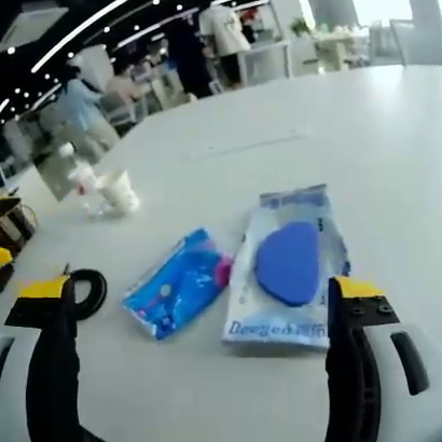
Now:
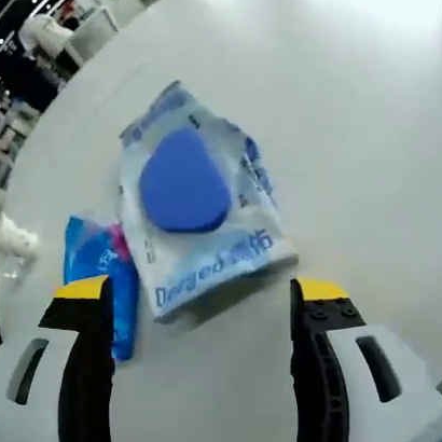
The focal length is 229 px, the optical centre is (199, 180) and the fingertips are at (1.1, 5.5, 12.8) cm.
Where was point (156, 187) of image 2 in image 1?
[271, 254]
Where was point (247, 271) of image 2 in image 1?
[303, 343]
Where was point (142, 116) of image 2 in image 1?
[286, 194]
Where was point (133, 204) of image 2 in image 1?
[248, 255]
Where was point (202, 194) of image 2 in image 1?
[298, 280]
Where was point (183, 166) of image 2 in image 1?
[297, 253]
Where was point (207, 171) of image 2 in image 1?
[310, 267]
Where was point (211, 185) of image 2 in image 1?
[308, 278]
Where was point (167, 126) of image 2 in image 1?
[300, 214]
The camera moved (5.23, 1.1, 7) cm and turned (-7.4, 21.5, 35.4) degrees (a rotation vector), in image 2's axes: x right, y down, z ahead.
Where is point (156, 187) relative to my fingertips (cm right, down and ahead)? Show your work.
In image 1: (271, 254)
Lens distortion: too large to triangulate
Depth by eye: about 19.3 cm
Right of the camera = (x - centre x) * depth / focal length = (156 - 199) * 19.3 / 229 = -3.6 cm
Down from the camera = (y - centre y) * depth / focal length = (187 - 180) * 19.3 / 229 = 0.6 cm
From the fingertips = (right, down, depth) - fingertips = (-3.6, 0.6, 19.3) - (1.1, 5.5, 12.8) = (-4.7, -4.9, 6.5) cm
Would closing now pinch that exact spot? no
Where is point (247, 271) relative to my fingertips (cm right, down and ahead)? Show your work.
In image 1: (303, 343)
Lens distortion: too large to triangulate
Depth by eye: about 11.5 cm
Right of the camera: about 2.6 cm
Down from the camera: about 4.9 cm
From the fingertips = (right, down, depth) - fingertips = (2.6, 4.9, 11.5) - (1.1, 5.5, 12.8) = (1.5, -0.6, -1.3) cm
Would closing now pinch that exact spot? yes
